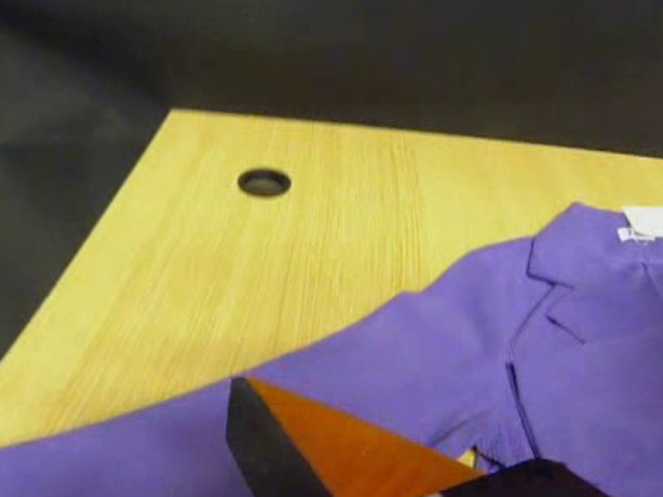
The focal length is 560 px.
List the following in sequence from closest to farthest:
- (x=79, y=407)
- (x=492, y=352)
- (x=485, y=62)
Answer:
(x=79, y=407), (x=492, y=352), (x=485, y=62)

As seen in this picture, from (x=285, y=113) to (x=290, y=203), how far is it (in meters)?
0.196

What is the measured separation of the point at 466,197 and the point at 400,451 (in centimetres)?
55.7

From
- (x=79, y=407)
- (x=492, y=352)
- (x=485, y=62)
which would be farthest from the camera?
(x=485, y=62)

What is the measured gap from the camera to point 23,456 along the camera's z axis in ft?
0.958

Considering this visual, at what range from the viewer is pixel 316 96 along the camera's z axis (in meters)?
0.684

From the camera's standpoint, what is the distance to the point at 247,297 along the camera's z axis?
0.463 m

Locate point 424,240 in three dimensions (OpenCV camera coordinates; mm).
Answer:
(98, -6, 574)

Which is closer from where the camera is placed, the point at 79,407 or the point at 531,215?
the point at 79,407

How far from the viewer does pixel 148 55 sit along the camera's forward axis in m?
0.639

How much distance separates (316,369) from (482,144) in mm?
470

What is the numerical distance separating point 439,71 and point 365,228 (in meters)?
0.252

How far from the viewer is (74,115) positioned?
70.1 centimetres

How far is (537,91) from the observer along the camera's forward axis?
658mm

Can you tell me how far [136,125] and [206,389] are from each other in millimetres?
508

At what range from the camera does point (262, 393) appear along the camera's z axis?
15.6 cm

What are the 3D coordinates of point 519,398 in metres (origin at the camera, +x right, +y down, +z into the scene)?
(0.167, 0.139, 0.423)

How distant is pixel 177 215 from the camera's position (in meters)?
0.530

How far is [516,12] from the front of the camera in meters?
0.573

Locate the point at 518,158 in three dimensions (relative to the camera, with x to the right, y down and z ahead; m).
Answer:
(0.268, -0.122, 0.728)

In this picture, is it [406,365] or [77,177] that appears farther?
[77,177]

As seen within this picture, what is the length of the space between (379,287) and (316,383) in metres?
0.132

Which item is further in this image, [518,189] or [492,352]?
[518,189]
